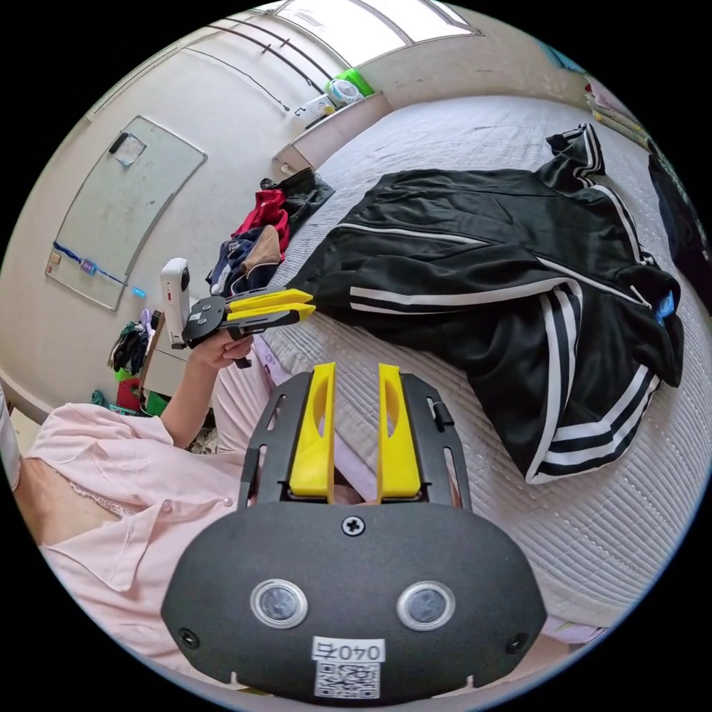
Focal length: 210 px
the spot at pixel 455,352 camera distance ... 8.2 in
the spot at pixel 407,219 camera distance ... 12.4 in
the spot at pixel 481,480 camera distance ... 6.4 in
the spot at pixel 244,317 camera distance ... 8.8 in
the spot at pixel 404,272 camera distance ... 10.5 in
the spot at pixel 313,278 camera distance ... 15.5 in
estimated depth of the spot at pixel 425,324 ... 9.3 in
